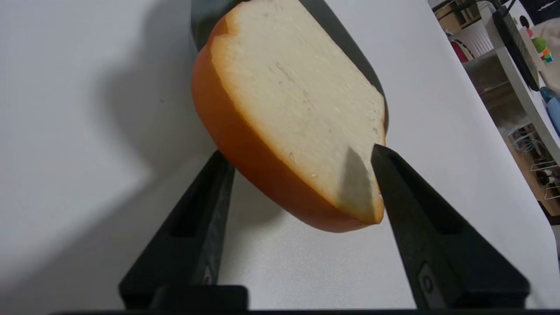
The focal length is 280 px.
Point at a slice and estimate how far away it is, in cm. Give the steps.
Location: (298, 110)
Opposite edges: (215, 26), (383, 215)
Size in pixels = √((383 − 215)² + (215 − 26)²) = 253 px
True size ≈ 10.0 cm
Depth = focal length × true size ÷ size in pixels = 280 × 10.0 ÷ 253 = 11.1 cm
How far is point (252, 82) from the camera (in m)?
0.098
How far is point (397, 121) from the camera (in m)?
0.276
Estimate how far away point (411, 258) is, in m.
0.092
